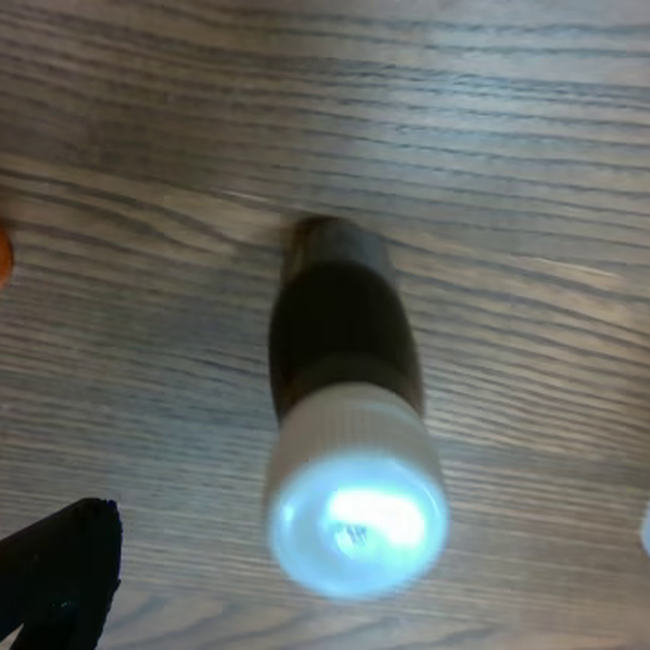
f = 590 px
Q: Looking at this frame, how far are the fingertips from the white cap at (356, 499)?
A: Around 13 millimeters
